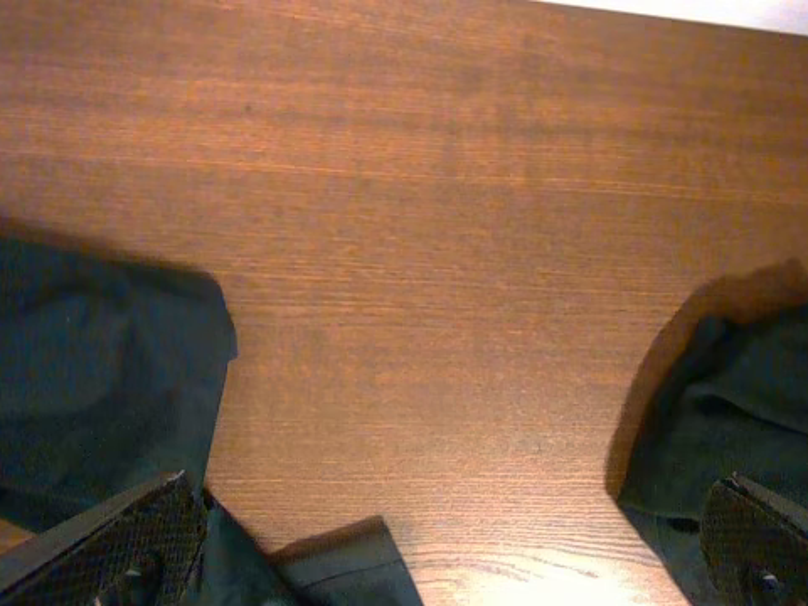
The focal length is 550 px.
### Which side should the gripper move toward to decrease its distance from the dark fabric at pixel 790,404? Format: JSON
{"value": "right"}

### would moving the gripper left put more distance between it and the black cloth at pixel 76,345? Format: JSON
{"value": false}

